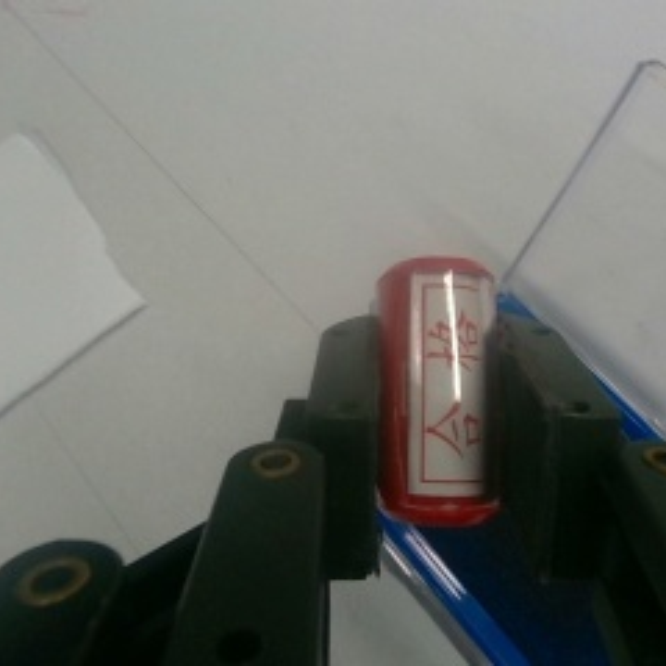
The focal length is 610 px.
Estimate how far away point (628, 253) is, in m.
0.228
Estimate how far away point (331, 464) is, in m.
0.077
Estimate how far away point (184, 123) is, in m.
0.259
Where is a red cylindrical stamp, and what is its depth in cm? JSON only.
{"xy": [437, 303], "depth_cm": 9.9}
